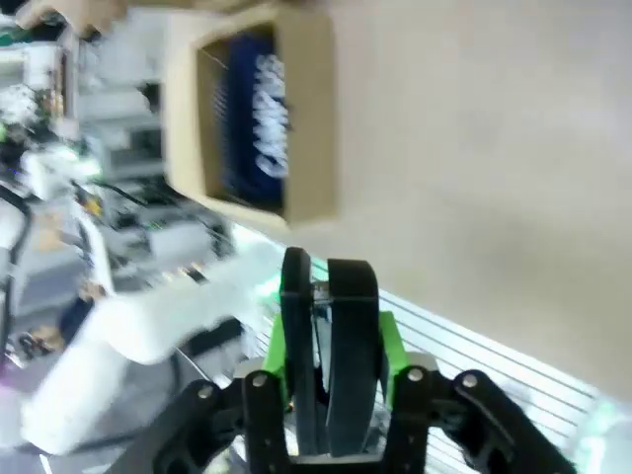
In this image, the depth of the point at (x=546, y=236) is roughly 0.28 m.
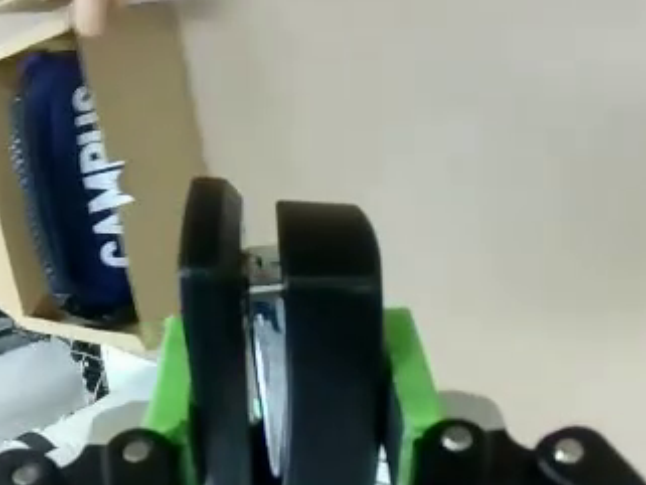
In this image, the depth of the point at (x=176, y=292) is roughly 0.50 m.
